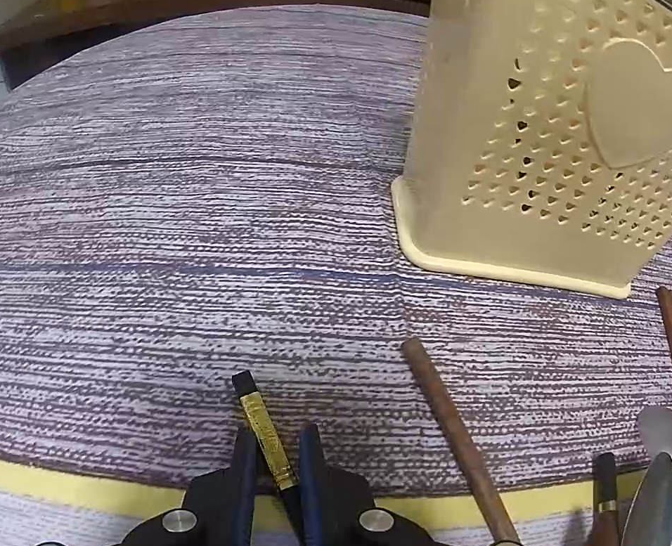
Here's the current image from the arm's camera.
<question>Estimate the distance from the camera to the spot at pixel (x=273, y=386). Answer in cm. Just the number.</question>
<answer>13.6</answer>
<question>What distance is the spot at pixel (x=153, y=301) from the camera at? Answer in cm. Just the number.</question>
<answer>15.2</answer>
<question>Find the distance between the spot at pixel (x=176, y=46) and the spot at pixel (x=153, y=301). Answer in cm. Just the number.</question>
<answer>28.9</answer>
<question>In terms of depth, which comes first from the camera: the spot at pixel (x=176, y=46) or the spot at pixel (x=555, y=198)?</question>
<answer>spot at pixel (x=555, y=198)</answer>
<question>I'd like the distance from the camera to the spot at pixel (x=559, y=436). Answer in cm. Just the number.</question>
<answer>13.7</answer>
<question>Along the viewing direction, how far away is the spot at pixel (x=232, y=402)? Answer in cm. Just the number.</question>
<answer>13.1</answer>
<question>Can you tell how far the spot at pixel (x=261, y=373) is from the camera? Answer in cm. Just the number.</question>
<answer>13.9</answer>
